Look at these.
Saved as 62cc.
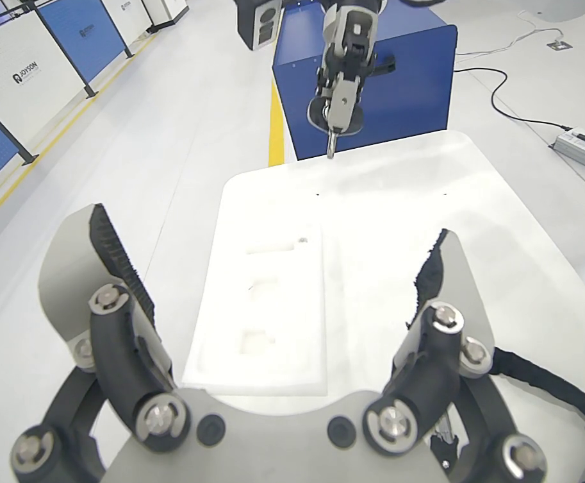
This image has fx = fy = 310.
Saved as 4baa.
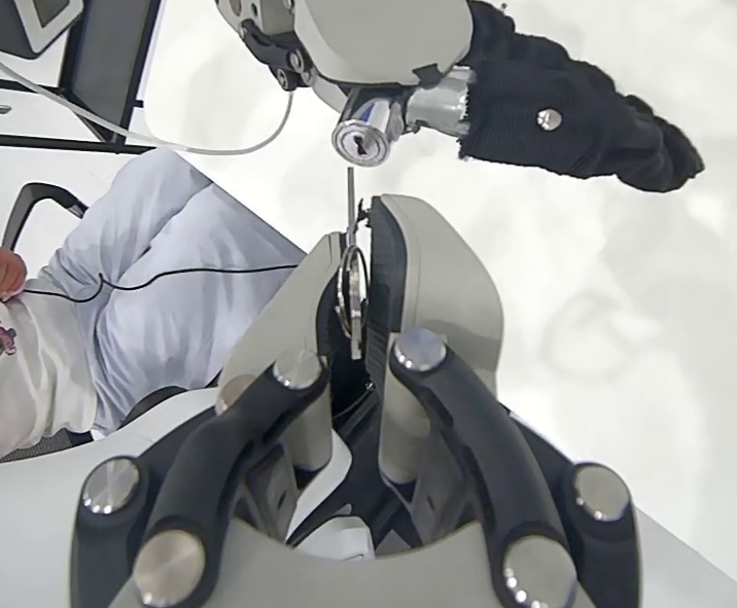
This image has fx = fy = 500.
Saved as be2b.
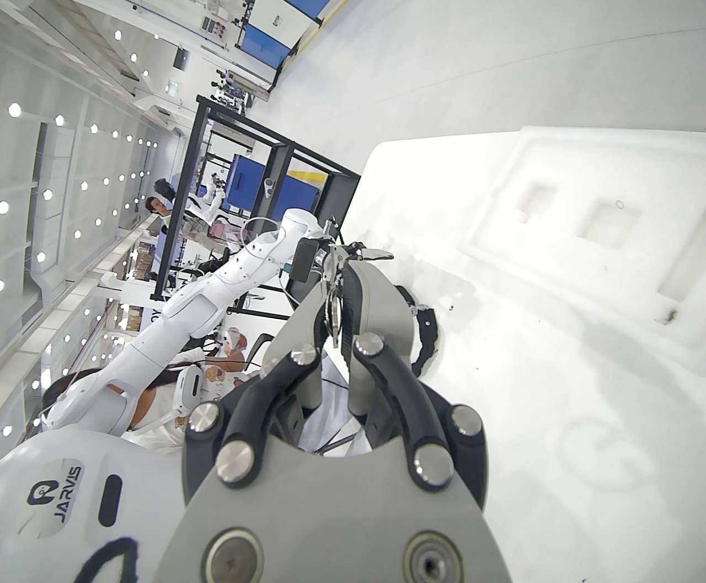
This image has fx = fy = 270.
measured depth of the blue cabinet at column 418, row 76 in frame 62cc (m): 0.7
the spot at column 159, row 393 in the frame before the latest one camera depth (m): 0.8
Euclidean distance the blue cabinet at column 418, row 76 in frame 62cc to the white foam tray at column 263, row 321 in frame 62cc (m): 0.6
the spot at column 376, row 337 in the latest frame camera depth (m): 0.1
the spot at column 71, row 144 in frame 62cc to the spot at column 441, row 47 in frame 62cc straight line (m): 3.4
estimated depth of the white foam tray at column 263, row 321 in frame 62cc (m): 0.5
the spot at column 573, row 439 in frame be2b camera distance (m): 0.3
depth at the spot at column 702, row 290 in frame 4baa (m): 0.3
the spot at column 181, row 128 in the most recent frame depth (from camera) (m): 5.5
